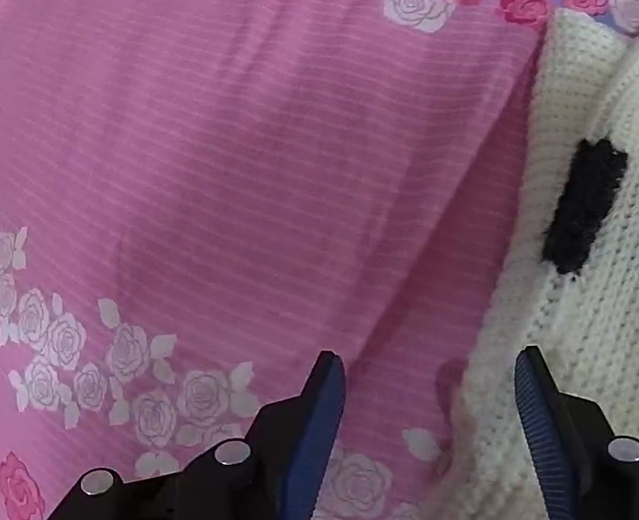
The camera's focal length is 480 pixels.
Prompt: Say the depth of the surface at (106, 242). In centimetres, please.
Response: 19.9

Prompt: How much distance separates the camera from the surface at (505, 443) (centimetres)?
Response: 12.1

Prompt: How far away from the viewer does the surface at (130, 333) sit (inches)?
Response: 7.3

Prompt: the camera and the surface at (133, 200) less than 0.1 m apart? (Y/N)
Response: N

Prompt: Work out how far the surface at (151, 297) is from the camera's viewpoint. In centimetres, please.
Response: 18.8

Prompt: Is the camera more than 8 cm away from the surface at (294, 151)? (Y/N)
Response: Y

